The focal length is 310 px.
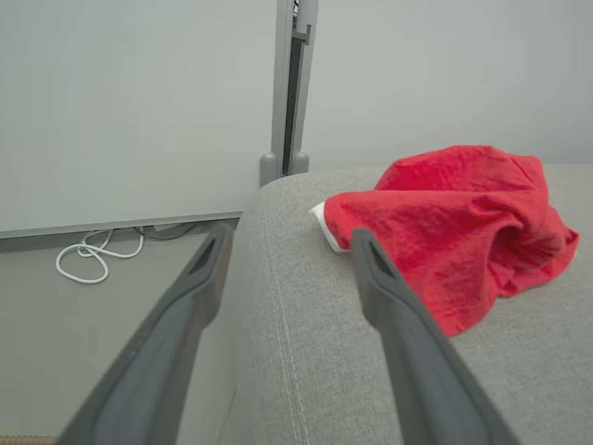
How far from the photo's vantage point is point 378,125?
2.302 ft

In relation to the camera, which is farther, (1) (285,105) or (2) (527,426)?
(1) (285,105)

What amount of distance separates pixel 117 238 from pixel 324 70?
0.64 meters

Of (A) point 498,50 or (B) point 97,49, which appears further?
(A) point 498,50

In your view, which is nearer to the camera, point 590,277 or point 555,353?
point 555,353

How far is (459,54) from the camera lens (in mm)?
635

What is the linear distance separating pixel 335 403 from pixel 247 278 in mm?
158

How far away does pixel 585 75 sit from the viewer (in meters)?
0.74

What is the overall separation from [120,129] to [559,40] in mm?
982

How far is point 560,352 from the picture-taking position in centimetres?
20.4

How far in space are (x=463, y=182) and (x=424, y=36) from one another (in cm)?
47.1

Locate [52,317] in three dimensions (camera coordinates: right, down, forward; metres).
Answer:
(-0.487, 0.191, 0.581)

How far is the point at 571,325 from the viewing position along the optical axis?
8.72 inches

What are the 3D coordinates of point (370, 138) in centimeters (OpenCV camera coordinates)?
(17.6, -20.0, 72.1)

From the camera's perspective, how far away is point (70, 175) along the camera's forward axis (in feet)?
1.99

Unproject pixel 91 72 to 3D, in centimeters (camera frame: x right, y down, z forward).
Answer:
(-35.5, -26.0, 50.4)

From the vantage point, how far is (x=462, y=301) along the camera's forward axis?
207mm

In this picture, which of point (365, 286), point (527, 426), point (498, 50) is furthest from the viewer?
point (498, 50)

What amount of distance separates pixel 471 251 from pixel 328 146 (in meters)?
0.55

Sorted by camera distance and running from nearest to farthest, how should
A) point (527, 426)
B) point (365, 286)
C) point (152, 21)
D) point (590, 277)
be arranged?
point (365, 286), point (527, 426), point (590, 277), point (152, 21)

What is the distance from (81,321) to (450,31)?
0.94m

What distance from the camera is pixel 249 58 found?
0.55 m

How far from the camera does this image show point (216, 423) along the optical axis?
472mm
